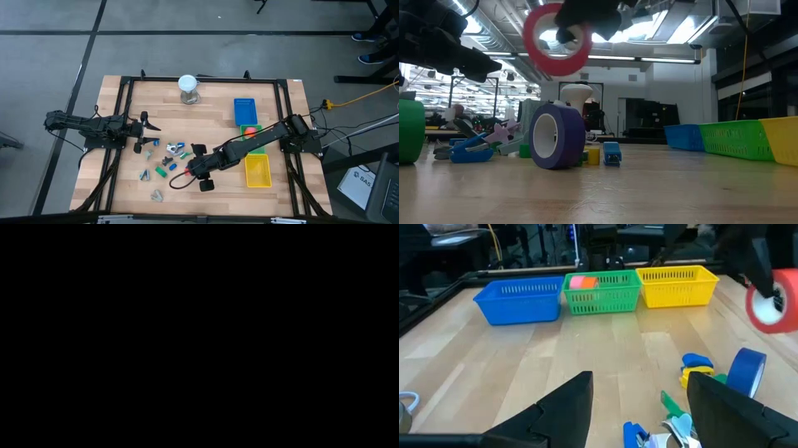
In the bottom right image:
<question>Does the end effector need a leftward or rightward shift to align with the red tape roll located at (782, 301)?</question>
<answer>right</answer>
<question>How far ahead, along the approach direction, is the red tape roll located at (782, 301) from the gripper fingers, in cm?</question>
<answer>14.8</answer>
